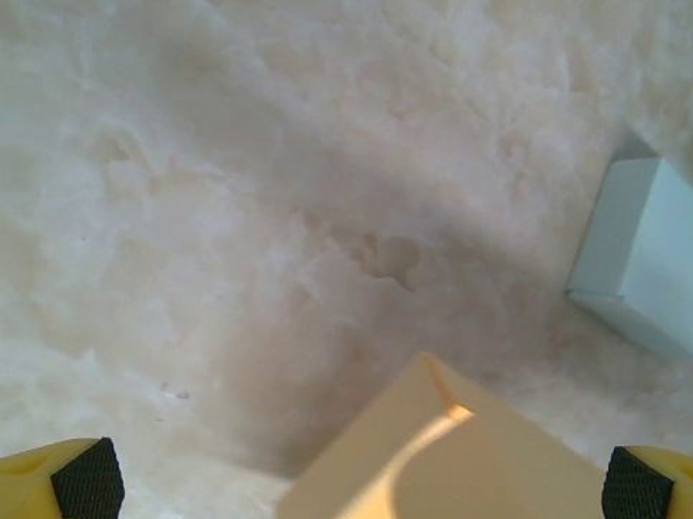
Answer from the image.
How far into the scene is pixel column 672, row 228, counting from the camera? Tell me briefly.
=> About 38.2 centimeters.
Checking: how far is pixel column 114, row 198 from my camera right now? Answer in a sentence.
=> It's about 23.2 centimeters away.
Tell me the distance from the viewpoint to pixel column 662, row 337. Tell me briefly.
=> Close to 40.0 centimeters.
